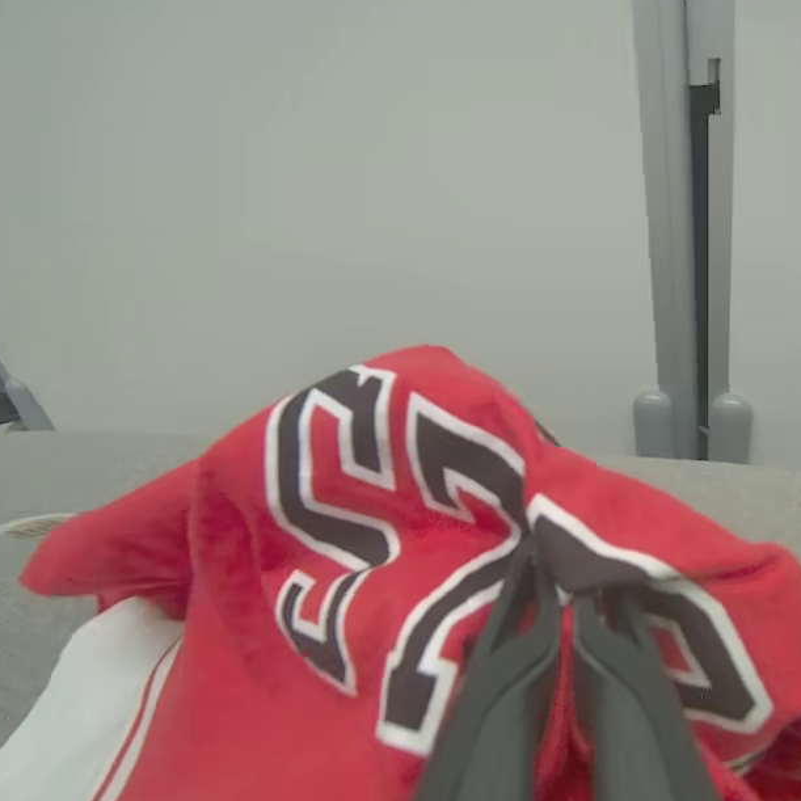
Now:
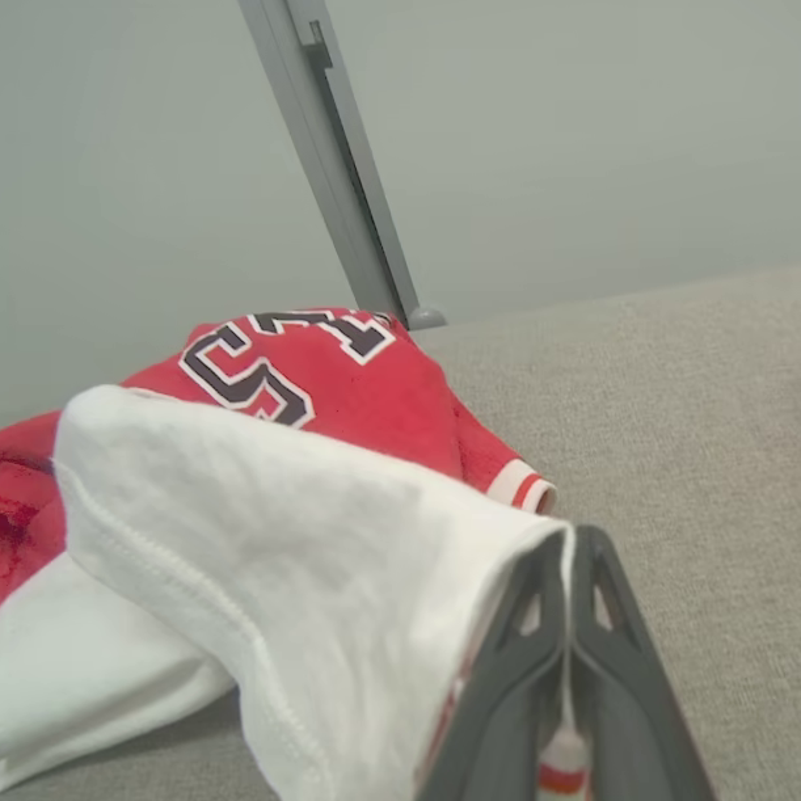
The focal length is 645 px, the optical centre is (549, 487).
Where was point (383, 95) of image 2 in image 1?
[768, 152]
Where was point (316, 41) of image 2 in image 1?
[709, 82]
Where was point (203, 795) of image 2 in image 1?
out of view
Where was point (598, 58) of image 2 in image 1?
out of view
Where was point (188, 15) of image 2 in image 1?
[574, 41]
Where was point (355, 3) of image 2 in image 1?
[771, 43]
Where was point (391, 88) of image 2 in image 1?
[781, 146]
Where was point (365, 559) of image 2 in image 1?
out of view
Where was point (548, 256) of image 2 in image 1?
out of view
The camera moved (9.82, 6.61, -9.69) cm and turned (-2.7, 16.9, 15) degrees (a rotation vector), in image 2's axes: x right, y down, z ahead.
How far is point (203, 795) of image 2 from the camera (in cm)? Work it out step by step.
In image 1: out of view, so can't triangulate
Depth ≈ 17.1 cm
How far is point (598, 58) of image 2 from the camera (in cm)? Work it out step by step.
In image 1: out of view, so can't triangulate
Depth ≈ 56.1 cm
